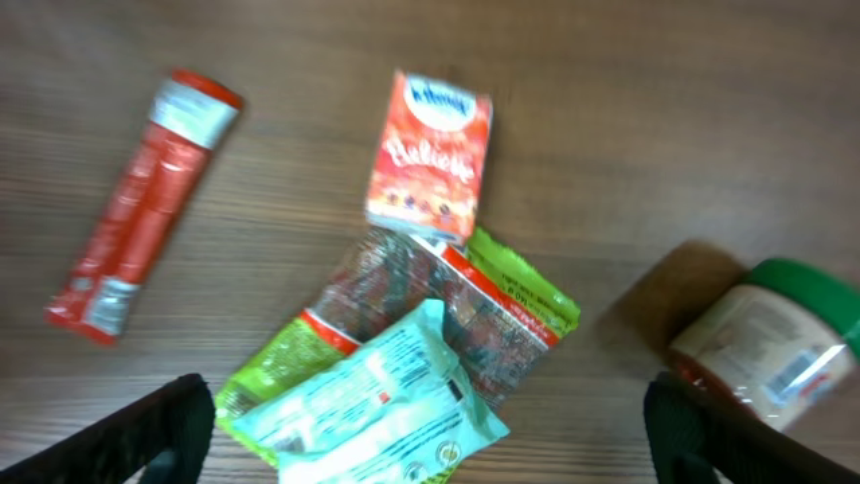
If the barcode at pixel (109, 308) gets towed away from the middle of the image, which side goes first, left or right? -> Left.
If a plan requires the barcode to be left of the gripper in the camera view, is that requirement met? -> Yes.
To blur out the red soft packet at pixel (195, 105) for privacy, which half of the image should I blur, right or left? -> Left.
If this photo were rotated 180 degrees, which would then sit nearer the top edge, the barcode or the red soft packet at pixel (195, 105)? -> The barcode.
